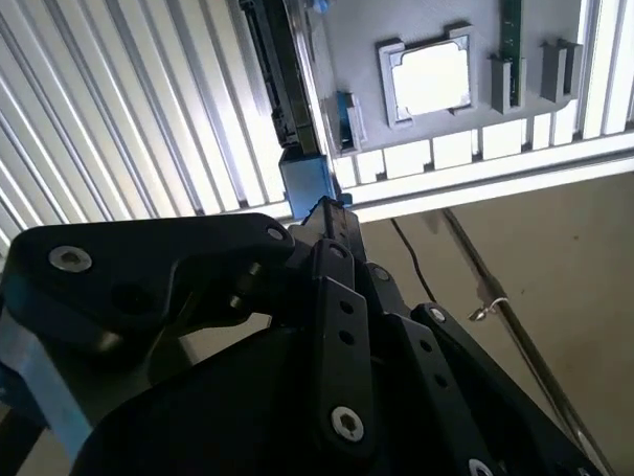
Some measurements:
| estimated depth of the surface at x=386, y=277 | 0.122 meters. |
| the surface at x=484, y=256 z distance from camera | 1.350 meters. |
| estimated depth of the surface at x=588, y=61 | 0.298 meters. |
| further back: the surface at x=625, y=302 or the surface at x=329, y=383 | The surface at x=625, y=302. |
| relative depth the surface at x=111, y=57 wrt the surface at x=323, y=130 | 0.125 meters. |
| line length the surface at x=484, y=256 to the surface at x=323, y=130 | 1.305 meters. |
| real distance the surface at x=329, y=383 to the surface at x=386, y=277 | 0.059 meters. |
| est. distance the surface at x=588, y=61 to the surface at x=625, y=302 | 1.497 meters. |
